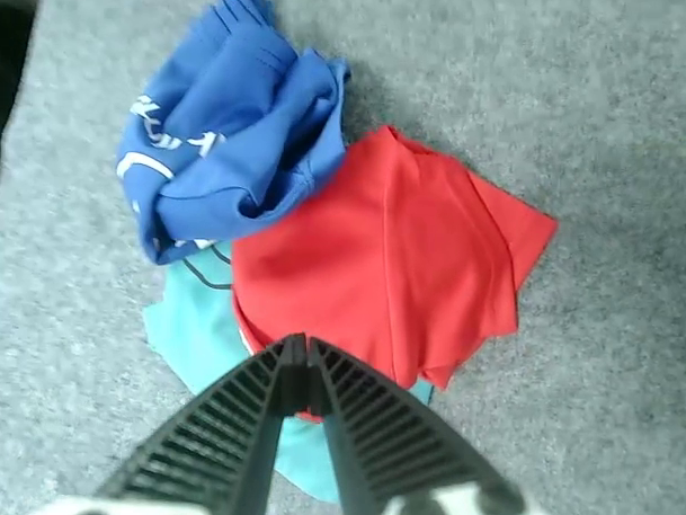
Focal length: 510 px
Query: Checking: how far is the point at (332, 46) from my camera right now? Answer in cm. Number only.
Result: 33.0
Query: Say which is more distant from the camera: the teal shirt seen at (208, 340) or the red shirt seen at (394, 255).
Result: teal shirt
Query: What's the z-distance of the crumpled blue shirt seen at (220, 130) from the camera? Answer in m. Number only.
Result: 0.285
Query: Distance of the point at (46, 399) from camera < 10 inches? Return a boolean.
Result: False
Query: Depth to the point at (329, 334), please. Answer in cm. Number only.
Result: 23.7
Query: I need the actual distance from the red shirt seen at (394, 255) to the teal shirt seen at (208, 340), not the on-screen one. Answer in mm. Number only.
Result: 118
